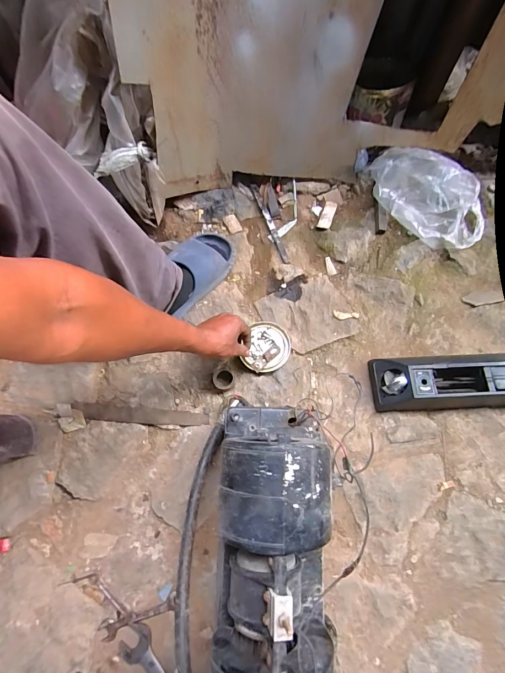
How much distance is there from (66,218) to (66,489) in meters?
0.50

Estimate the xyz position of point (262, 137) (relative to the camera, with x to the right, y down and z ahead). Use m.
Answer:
(0.021, -0.427, 0.716)

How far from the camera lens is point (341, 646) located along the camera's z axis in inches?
21.66

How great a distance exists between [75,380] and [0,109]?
50.5 cm

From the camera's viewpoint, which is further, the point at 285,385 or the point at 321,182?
the point at 321,182

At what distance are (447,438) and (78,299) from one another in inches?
26.53

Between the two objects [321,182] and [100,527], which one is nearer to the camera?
[100,527]

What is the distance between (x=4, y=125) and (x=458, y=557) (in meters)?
0.84

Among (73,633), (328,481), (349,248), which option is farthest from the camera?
(349,248)

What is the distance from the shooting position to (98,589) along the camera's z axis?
1.871ft

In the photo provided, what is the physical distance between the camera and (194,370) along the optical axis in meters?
0.67

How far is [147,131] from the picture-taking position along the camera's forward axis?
2.092ft

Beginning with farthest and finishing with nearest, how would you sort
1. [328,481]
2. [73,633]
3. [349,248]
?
[349,248] > [73,633] > [328,481]

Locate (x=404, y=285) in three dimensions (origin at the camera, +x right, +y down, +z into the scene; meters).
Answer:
(0.328, -0.111, 0.722)

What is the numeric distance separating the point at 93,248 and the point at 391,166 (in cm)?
64.9

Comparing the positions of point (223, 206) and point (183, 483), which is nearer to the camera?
point (183, 483)

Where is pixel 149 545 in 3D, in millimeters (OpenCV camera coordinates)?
(-183, 372, 594)

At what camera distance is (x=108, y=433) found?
24.83 inches

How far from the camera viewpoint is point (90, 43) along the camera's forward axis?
0.52m

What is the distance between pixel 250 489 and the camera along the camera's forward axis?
1.143ft

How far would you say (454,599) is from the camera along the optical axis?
0.57 metres

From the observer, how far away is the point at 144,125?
626mm

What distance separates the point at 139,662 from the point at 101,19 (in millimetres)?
999
